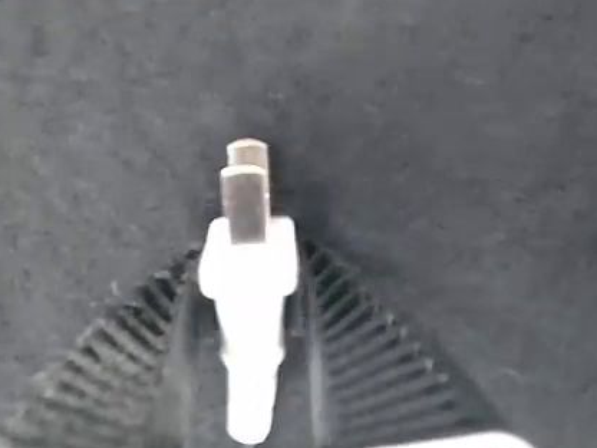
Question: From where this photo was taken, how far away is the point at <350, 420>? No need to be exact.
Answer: That's 9 cm.

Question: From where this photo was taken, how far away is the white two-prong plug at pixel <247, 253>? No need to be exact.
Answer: That's 11 cm.

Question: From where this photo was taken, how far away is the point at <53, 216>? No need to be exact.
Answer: That's 11 cm.

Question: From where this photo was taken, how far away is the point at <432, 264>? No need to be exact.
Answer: That's 12 cm.

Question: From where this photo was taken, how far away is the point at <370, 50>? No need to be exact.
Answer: That's 10 cm.

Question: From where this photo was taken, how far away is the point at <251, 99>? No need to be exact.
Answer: That's 10 cm.

